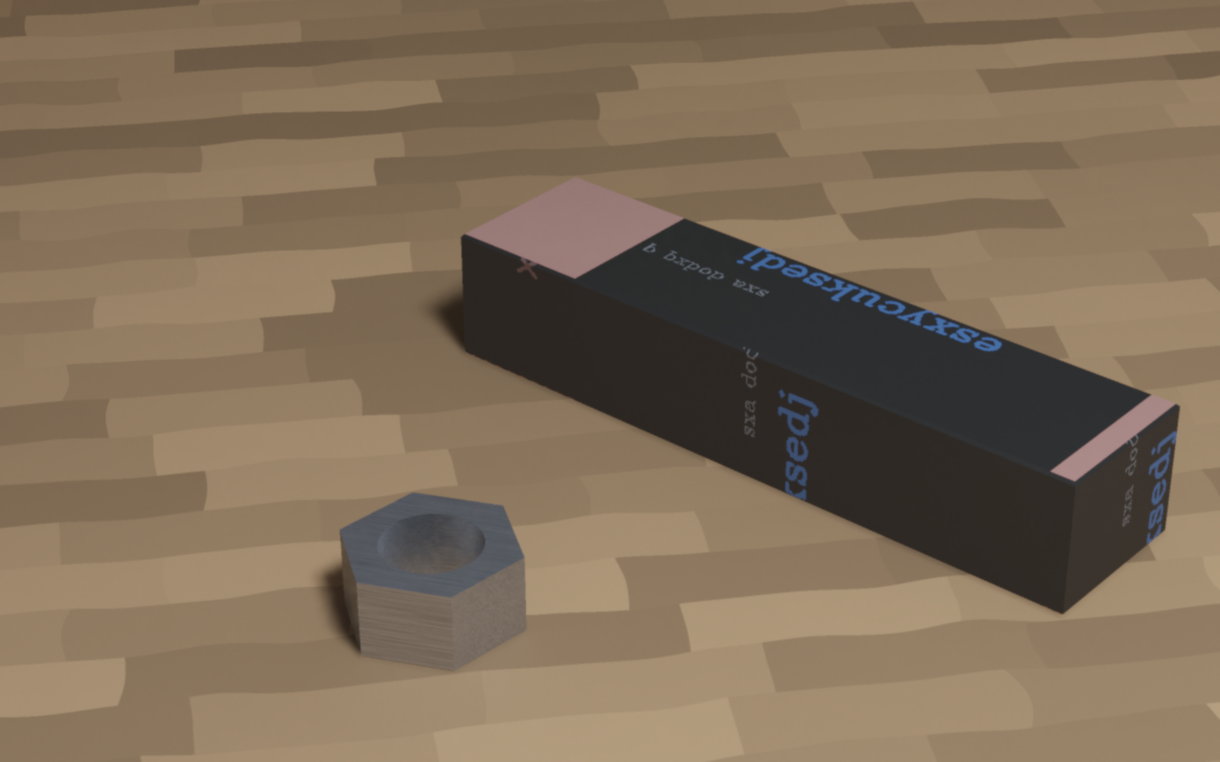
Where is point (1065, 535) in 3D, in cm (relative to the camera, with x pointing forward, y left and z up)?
(60.5, -10.3, -3.5)

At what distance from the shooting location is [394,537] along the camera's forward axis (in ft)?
2.020

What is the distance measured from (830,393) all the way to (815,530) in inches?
1.38

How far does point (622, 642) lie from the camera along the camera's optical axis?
23.95 inches

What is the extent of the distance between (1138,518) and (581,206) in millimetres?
177

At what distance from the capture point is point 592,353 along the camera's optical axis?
2.257ft

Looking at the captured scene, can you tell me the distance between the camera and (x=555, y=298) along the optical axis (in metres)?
0.689

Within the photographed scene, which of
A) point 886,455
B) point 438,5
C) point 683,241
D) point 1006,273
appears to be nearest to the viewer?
point 886,455

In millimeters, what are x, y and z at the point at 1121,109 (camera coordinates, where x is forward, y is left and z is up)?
(856, -164, 87)

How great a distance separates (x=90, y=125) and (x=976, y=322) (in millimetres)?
297

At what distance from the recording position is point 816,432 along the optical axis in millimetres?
645

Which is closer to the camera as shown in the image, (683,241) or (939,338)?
(939,338)

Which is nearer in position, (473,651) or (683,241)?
(473,651)

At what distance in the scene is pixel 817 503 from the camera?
655 millimetres

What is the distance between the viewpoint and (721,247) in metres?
0.696

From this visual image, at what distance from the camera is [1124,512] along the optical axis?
2.044 ft

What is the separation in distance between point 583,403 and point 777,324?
0.064m
